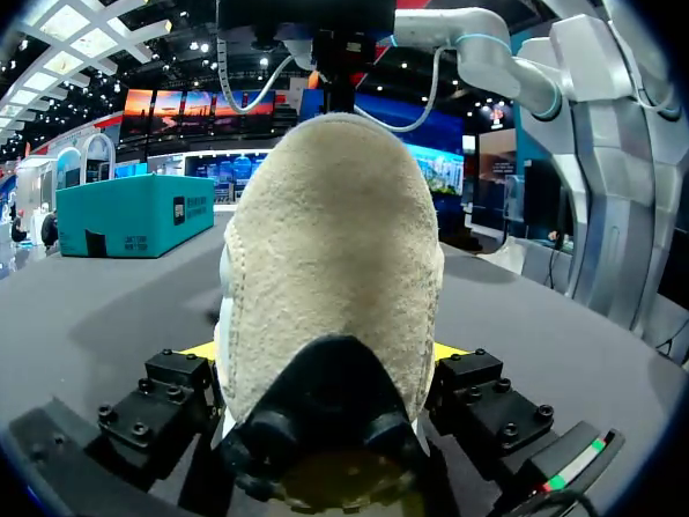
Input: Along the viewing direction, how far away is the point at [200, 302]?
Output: 8 inches
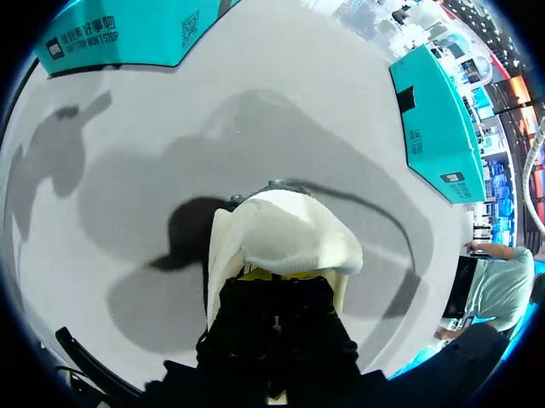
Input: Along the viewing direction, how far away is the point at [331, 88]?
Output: 9 inches
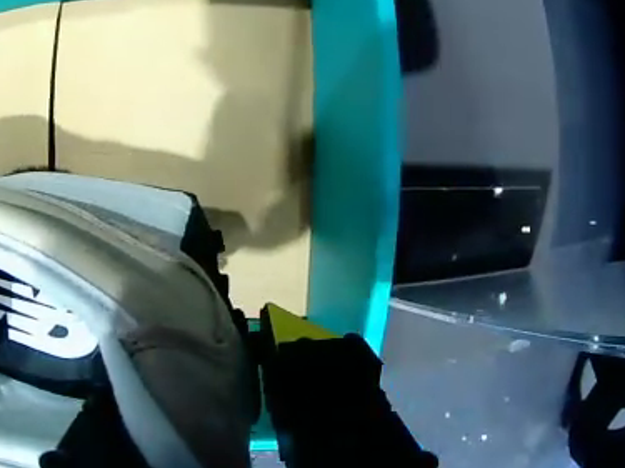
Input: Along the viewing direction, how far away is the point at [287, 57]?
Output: 10 inches
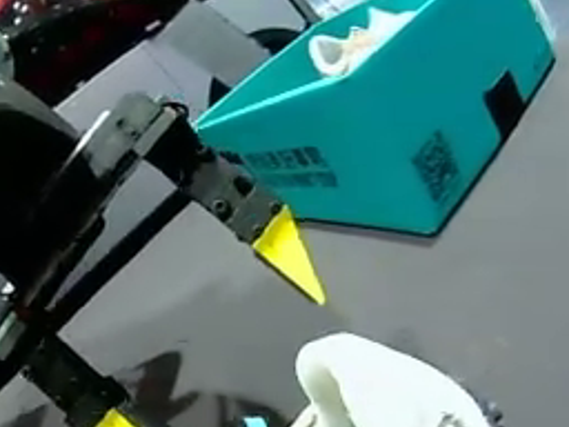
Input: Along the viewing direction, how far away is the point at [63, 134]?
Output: 6 inches
